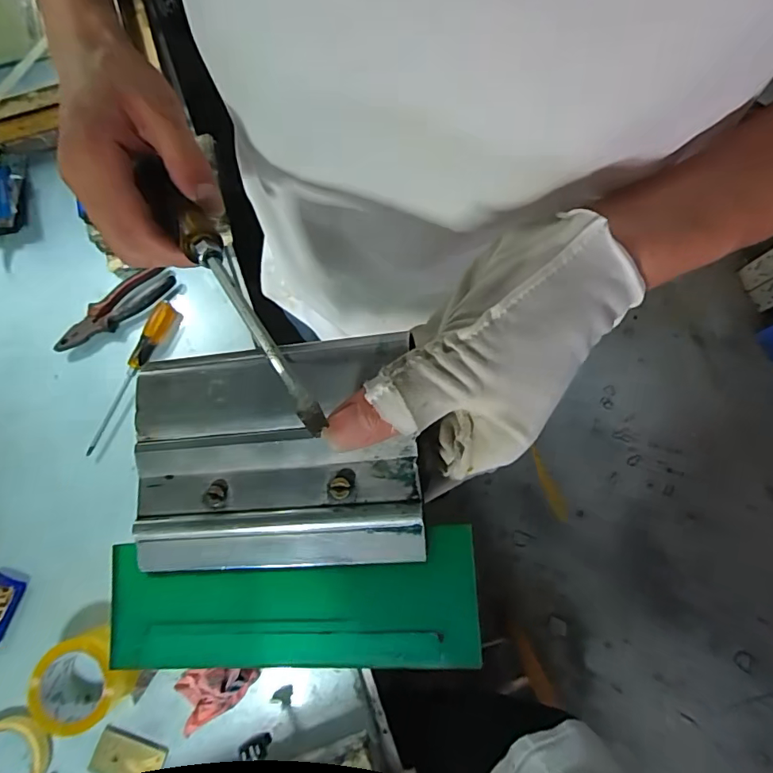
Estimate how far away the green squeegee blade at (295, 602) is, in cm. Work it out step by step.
Edge pixels: (110, 599), (478, 599)
Actual size across the line of sight ≈ 14.6 cm
Size in the image = 478 - 110 = 368 px
Focal length ≈ 480 px
Distance from the camera = focal length · actual size / size in the image = 480 · 14.6 / 368 = 19.0 cm
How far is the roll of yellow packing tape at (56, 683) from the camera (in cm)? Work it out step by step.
Edge pixels: (44, 731), (135, 670)
Actual size across the line of sight ≈ 13.7 cm
Size in the image = √((135 - 44)² + (731 - 670)²) = 110 px
Distance from the camera = focal length · actual size / size in the image = 480 · 13.7 / 110 = 59.8 cm
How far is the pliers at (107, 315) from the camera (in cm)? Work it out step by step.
Edge pixels: (53, 350), (171, 271)
Actual size across the line of sight ≈ 21.1 cm
Size in the image = √((171 - 53)² + (350 - 271)²) = 142 px
Distance from the camera = focal length · actual size / size in the image = 480 · 21.1 / 142 = 71.3 cm
